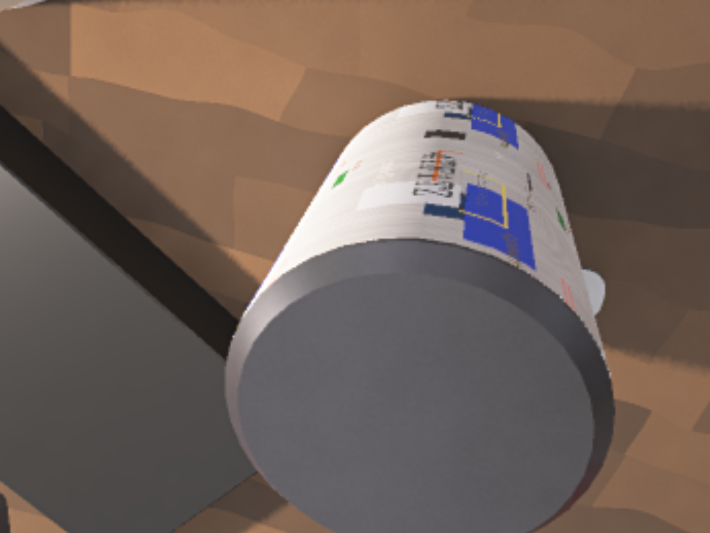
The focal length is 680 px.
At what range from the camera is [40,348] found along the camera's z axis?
0.25 metres

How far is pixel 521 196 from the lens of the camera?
0.485 feet

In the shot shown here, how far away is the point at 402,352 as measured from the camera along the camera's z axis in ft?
0.39

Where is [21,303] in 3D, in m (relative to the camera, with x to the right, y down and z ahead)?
(-0.120, 0.013, 0.239)

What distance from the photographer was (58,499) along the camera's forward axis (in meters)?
0.28

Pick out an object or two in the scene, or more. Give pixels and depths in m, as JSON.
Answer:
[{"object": "can", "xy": [427, 342], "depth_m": 0.118}]

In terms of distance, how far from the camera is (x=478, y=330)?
116 mm

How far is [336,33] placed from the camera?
0.20 m

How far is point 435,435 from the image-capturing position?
127mm

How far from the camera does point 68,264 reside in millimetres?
228
